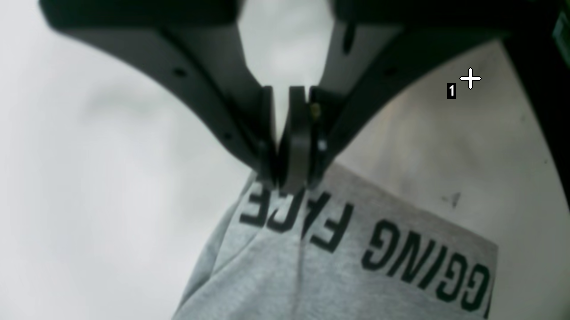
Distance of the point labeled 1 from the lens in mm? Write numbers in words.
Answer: One hundred ninety-six millimetres.
